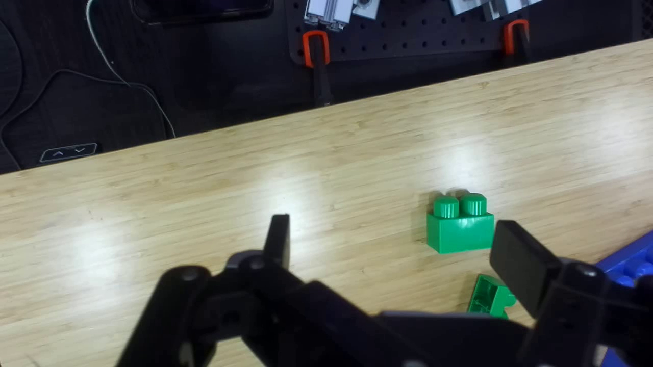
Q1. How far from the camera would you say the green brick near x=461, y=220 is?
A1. 403 millimeters

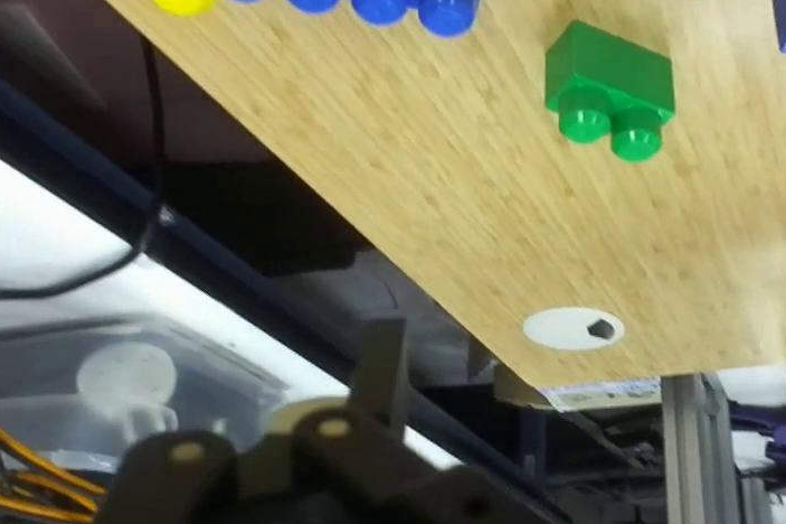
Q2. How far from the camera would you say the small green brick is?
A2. 423 millimeters

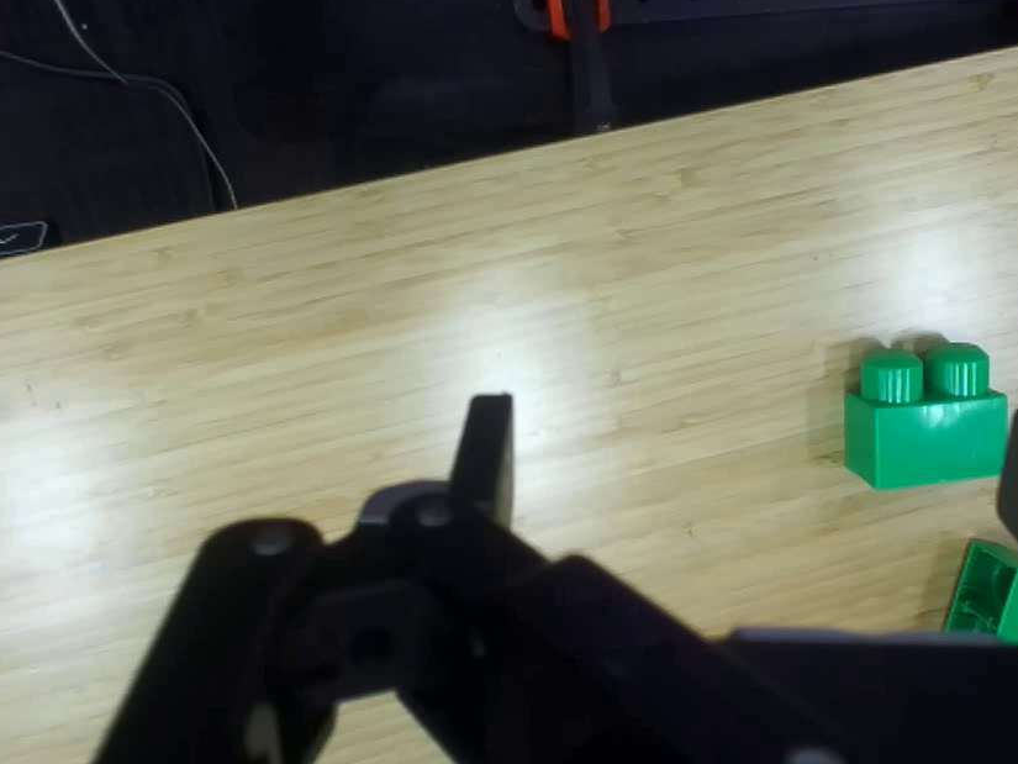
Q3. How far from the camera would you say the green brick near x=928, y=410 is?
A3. 403 millimeters

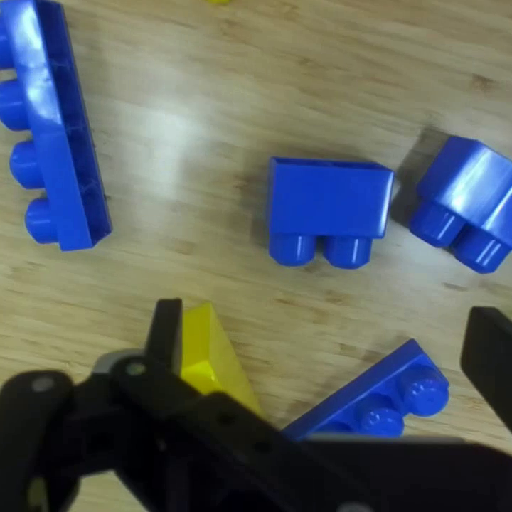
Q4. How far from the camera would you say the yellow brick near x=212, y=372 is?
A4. 266 millimeters

